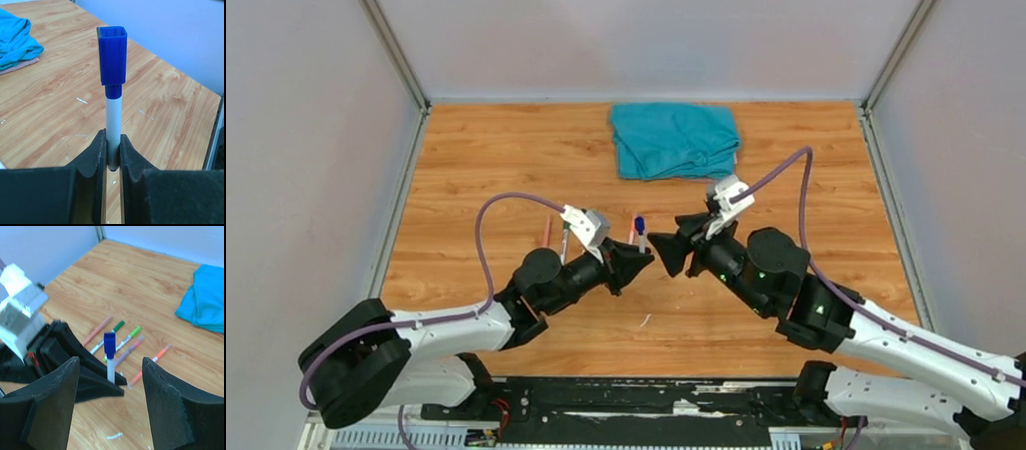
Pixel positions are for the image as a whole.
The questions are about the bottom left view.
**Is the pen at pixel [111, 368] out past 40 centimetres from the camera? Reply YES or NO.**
NO

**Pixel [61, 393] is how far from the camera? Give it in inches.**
approx. 3.8 inches

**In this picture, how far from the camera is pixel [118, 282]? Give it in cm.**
approx. 64.7 centimetres

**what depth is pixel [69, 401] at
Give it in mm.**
approx. 113 millimetres

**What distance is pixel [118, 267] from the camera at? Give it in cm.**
approx. 69.8 centimetres

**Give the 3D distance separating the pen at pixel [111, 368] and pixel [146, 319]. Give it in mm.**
approx. 335 millimetres

